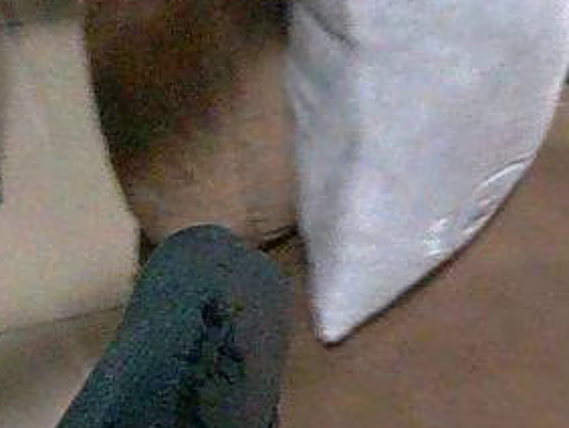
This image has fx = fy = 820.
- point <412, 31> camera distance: 471 millimetres
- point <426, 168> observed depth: 501 millimetres
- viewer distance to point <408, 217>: 519 millimetres
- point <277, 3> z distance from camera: 490 millimetres
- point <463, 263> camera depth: 579 millimetres
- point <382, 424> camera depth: 513 millimetres
